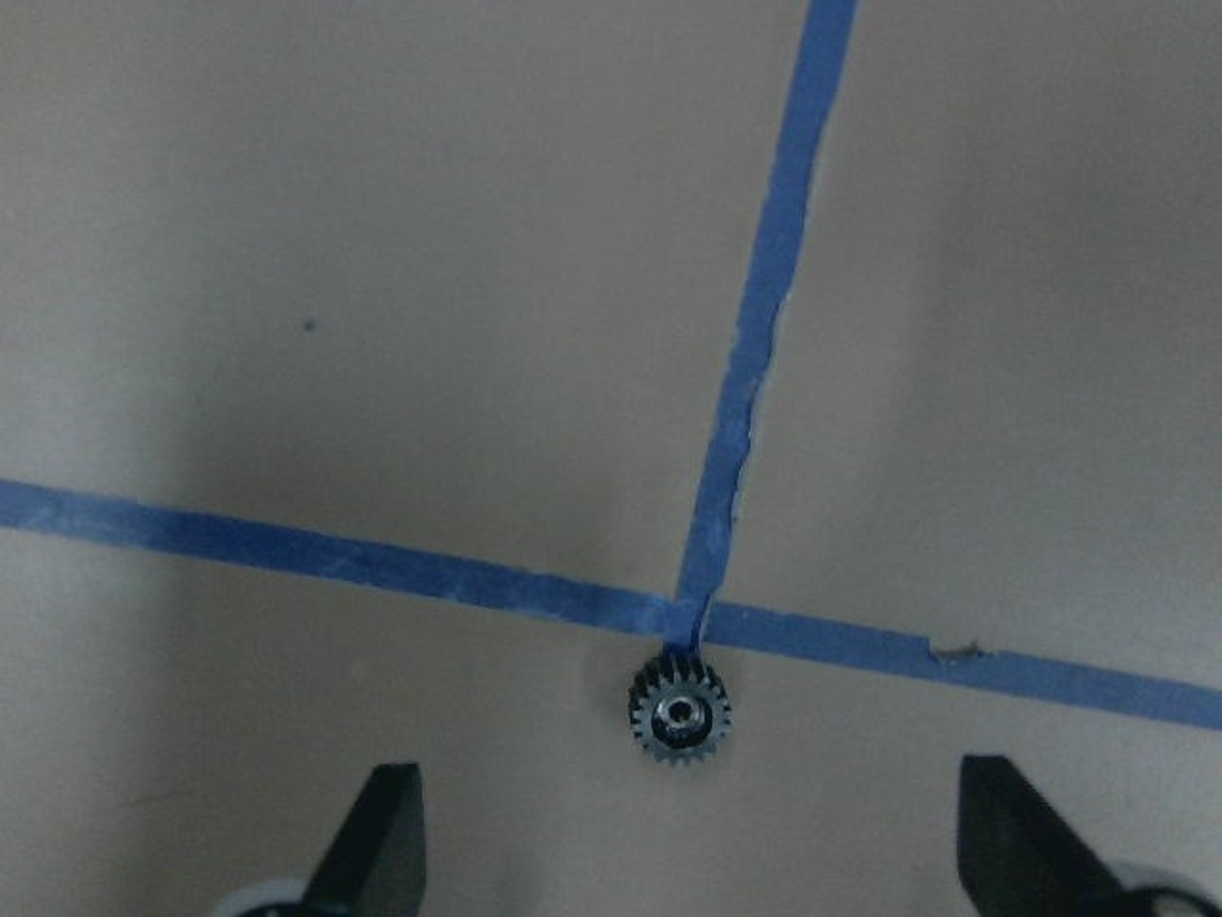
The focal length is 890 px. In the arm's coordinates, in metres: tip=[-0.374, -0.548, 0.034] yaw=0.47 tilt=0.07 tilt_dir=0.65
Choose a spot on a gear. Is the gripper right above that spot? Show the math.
Gear: at (676, 696)
Going straight down, the gripper lands at: (665, 715)
Gap right in the picture ≈ 0.003 m
Gap up in the picture ≈ 0.004 m
Picture right, in the arm's axes = (cos(yaw), sin(yaw)) = (cos(0.47), sin(0.47)) = (0.892, 0.453)
Picture up, in the arm's axes = (-sin(yaw), cos(yaw)) = (-0.453, 0.892)
Move = gap right × picture right + gap up × picture up = 0.003 × (0.892, 0.453) + 0.004 × (-0.453, 0.892) = (0.001, 0.005) m
Goal = tip + move = (-0.374, -0.548) + (0.001, 0.005) = (-0.373, -0.543) m
Length of the move = √(0.001² + 0.005²) = 0.005 m
Lined up (within 0.02 m)? 0.005 < 0.02, so yes
